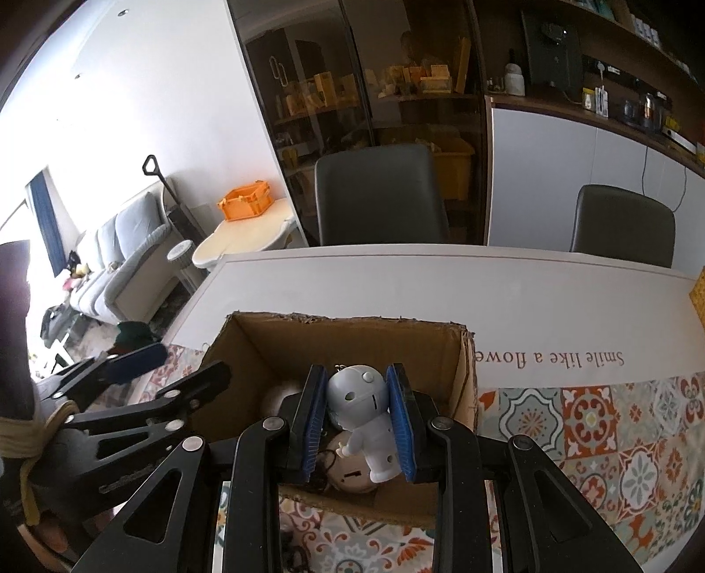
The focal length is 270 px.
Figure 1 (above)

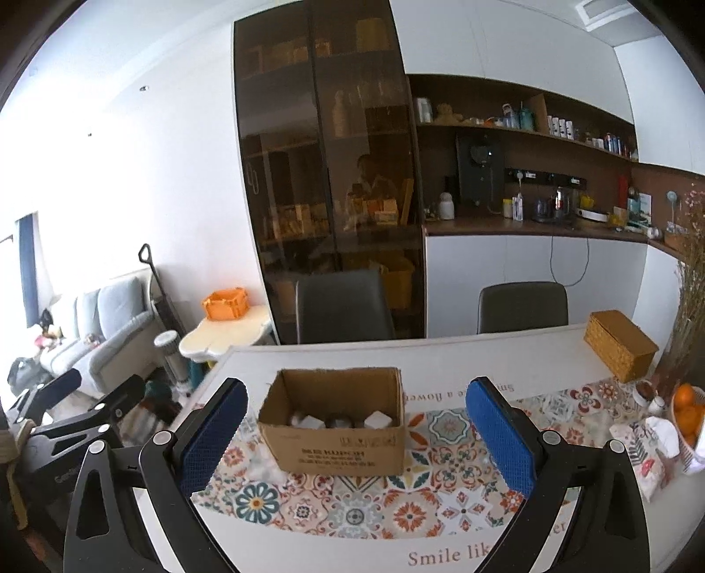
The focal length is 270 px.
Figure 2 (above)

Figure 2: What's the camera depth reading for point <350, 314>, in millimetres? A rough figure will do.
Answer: The range from the camera to point <350, 314> is 1131 mm.
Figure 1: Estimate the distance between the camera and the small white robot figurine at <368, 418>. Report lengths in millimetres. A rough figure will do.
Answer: The camera depth at the small white robot figurine at <368, 418> is 105 mm.
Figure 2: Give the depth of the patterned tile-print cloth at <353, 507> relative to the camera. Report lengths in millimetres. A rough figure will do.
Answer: The camera is separated from the patterned tile-print cloth at <353, 507> by 369 mm.
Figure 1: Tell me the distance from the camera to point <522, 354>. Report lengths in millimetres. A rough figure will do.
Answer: Point <522, 354> has a depth from the camera of 320 mm.
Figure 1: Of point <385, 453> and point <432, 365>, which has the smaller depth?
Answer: Of point <385, 453> and point <432, 365>, nearest the camera position is point <385, 453>.
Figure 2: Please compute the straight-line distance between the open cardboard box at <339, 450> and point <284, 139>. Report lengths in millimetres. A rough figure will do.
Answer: The real-world distance between the open cardboard box at <339, 450> and point <284, 139> is approximately 1265 mm.
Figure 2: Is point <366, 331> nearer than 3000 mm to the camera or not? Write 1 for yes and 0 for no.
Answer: 1
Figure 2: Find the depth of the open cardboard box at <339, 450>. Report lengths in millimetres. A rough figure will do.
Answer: The open cardboard box at <339, 450> has a depth from the camera of 385 mm.
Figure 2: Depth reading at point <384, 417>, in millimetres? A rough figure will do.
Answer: Point <384, 417> lies at roughly 509 mm from the camera.
